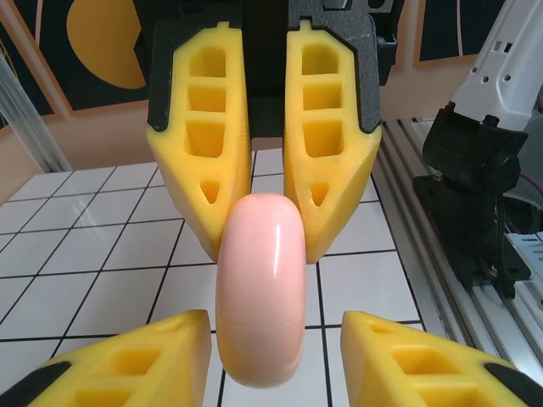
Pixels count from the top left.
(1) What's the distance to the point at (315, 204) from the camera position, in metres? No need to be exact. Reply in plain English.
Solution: The camera sees the point at (315, 204) at a depth of 0.09 metres.
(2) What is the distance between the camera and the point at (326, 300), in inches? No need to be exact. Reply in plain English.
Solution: From where the picture was taken, the point at (326, 300) is about 15 inches away.
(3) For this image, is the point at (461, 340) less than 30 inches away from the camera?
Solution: Yes.
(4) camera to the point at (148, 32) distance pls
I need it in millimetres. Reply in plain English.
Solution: The camera sees the point at (148, 32) at a depth of 116 millimetres.
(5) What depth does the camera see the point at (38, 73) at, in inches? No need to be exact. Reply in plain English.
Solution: The point at (38, 73) appears at a camera distance of 26 inches.
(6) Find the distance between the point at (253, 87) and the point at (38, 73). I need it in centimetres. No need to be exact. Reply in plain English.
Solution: The point at (253, 87) and the point at (38, 73) sit about 72 centimetres from each other.
